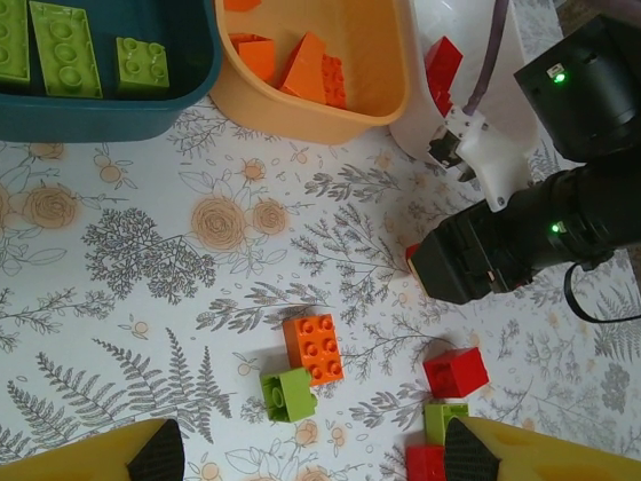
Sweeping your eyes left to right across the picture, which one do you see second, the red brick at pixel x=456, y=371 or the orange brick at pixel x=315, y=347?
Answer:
the red brick
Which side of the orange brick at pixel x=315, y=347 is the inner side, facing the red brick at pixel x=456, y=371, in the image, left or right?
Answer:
right
